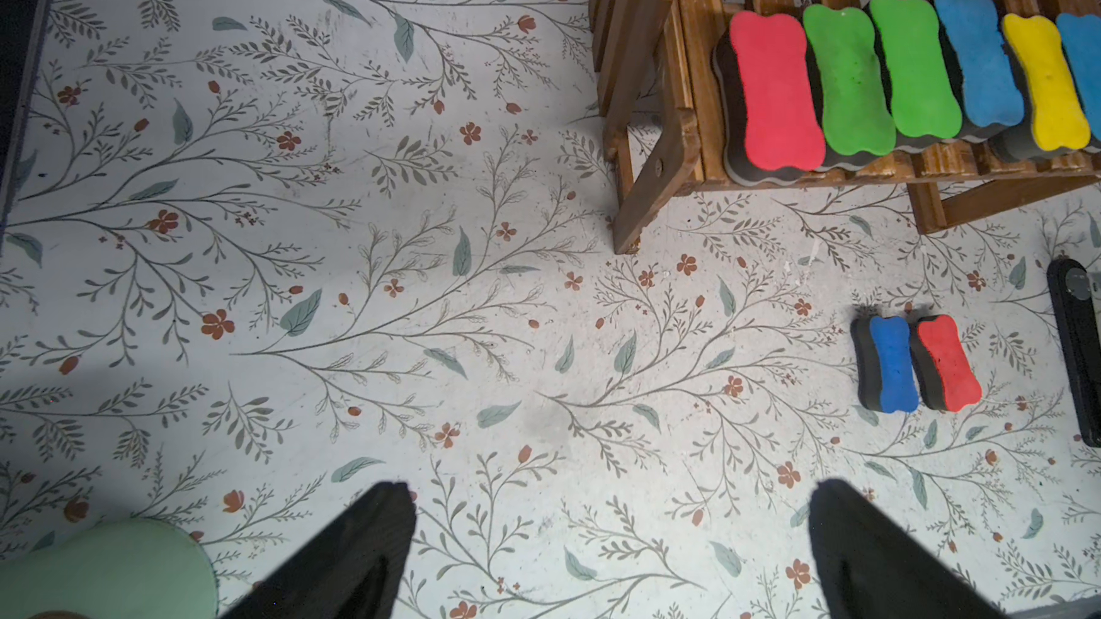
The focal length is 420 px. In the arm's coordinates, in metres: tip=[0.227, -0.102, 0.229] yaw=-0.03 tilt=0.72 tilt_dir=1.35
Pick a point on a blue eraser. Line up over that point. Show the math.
Blue eraser: at (992, 101)
Spot straight below the gripper: (553, 413)
Gap right in the image ≈ 0.198 m
Gap up in the image ≈ 0.145 m
Image right, in the arm's axes = (cos(yaw), sin(yaw)) = (cos(-0.03), sin(-0.03)) = (1.000, -0.030)
Image up, in the arm's axes = (-sin(yaw), cos(yaw)) = (0.030, 1.000)
Move = gap right × image right + gap up × image up = 0.198 × (1.000, -0.030) + 0.145 × (0.030, 1.000) = (0.202, 0.139) m
Target = tip + move = (0.227, -0.102) + (0.202, 0.139) = (0.429, 0.037) m
Length of the move = √(0.202² + 0.139²) = 0.245 m
Lined up before the move (within 0.02 m)? 0.245 ≥ 0.02, so no
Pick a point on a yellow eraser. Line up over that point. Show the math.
Yellow eraser: at (1035, 40)
Spot straight below the gripper: (553, 413)
Gap right in the image ≈ 0.228 m
Gap up in the image ≈ 0.179 m
Image right, in the arm's axes = (cos(yaw), sin(yaw)) = (cos(-0.03), sin(-0.03)) = (1.000, -0.030)
Image up, in the arm's axes = (-sin(yaw), cos(yaw)) = (0.030, 1.000)
Move = gap right × image right + gap up × image up = 0.228 × (1.000, -0.030) + 0.179 × (0.030, 1.000) = (0.233, 0.172) m
Target = tip + move = (0.227, -0.102) + (0.233, 0.172) = (0.460, 0.070) m
Length of the move = √(0.233² + 0.172²) = 0.290 m
Lined up before the move (within 0.02 m)? 0.290 ≥ 0.02, so no
